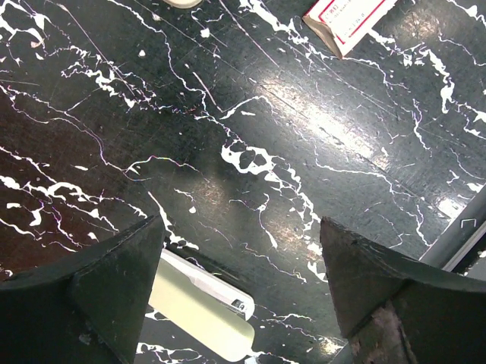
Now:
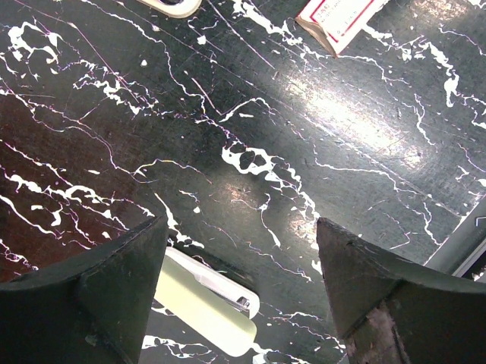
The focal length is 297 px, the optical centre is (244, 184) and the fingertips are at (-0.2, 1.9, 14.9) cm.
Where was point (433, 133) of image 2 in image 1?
[429, 138]
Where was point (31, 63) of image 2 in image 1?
[12, 46]
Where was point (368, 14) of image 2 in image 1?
[375, 18]
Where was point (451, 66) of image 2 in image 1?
[448, 74]
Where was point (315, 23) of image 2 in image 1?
[323, 23]
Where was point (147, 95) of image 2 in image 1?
[144, 87]
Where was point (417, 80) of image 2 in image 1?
[416, 85]
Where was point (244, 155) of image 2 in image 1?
[244, 154]
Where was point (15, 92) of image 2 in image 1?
out of view
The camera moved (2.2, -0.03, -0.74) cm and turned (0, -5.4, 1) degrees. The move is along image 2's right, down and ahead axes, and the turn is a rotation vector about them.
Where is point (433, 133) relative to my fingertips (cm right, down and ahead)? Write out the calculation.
Match in image 1: (429, 138)
Lens distortion: small
With the camera's turn undone = (429, 138) rotated by (0, 5.4, -1) degrees = (469, 131)
Parallax in x = 469 − 433 = 36 px
Pixels from centre = 469 − 244 = 225 px
Depth = (focal length × move right − pixels from centre × move ahead) ÷ parallax = (297 × 2.2 − 225 × (-0.74)) ÷ 36 = (653.4 − (-166.5)) ÷ 36 = 819.9 ÷ 36 = 22.8 cm
Right of the camera ≈ 14.8 cm
Down from the camera ≈ -4.0 cm
From the fingertips = (right, down, depth) − fingertips = (14.8, -4.0, 22.8) − (-0.2, 1.9, 14.9) = (15.0, -5.9, 7.9) cm
Between the fingers? no
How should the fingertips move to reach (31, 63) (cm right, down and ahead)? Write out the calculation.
Match in image 1: (12, 46)
Lens distortion: small
With the camera's turn undone = (12, 46) rotated by (0, 5.4, -1) degrees = (52, 59)
Parallax in x = 52 − 31 = 21 px
Pixels from centre = 52 − 244 = -192 px
Depth = (focal length × move right − pixels from centre × move ahead) ÷ parallax = (297 × 2.2 − (-192) × (-0.74)) ÷ 21 = (653.4 − 142.08) ÷ 21 = 511.32 ÷ 21 = 24.3 cm
Right of the camera ≈ -17.6 cm
Down from the camera ≈ -10.1 cm
From the fingertips = (right, down, depth) − fingertips = (-17.6, -10.1, 24.3) − (-0.2, 1.9, 14.9) = (-17.4, -12.0, 9.4) cm
Between the fingers? no
